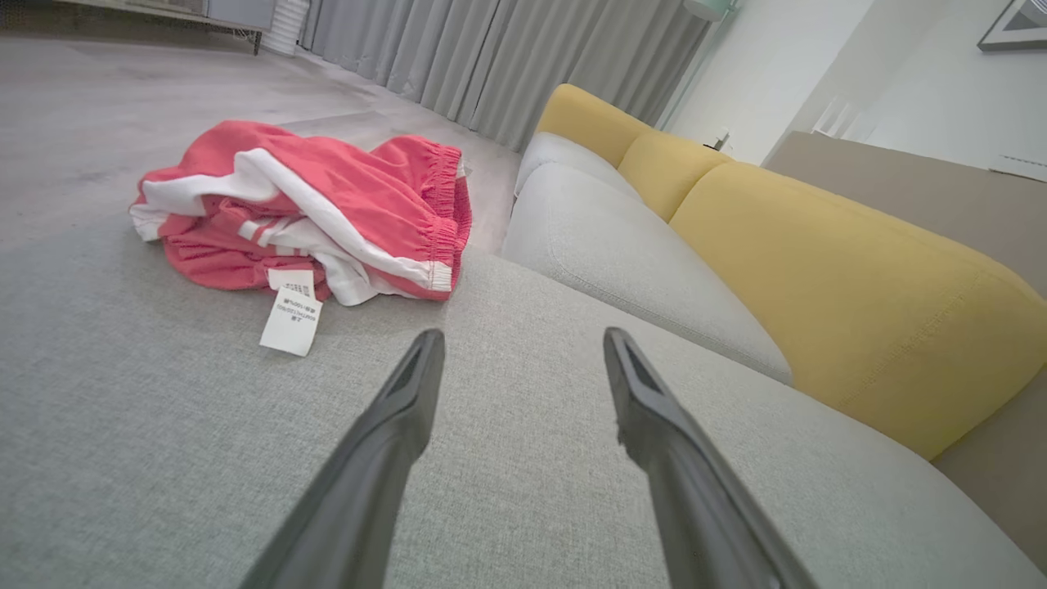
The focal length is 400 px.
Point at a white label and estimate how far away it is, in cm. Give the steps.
Location: (292, 321)
Opposite edges: (283, 350), (301, 294)
Size in pixels = sqrt((301 - 283)^2 + (350 - 294)^2) = 59 px
Real size ≈ 3.3 cm
Distance from the camera = focal length * real size / size in pixels = 400 * 3.3 / 59 = 22.4 cm
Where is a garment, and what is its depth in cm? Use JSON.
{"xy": [274, 199], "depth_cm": 22.5}
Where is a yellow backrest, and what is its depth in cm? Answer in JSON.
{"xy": [903, 321], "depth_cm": 67.0}
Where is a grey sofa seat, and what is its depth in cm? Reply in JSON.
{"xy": [173, 426], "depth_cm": 16.8}
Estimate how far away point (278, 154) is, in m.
0.23
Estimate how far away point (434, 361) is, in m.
0.10
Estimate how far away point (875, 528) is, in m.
0.32
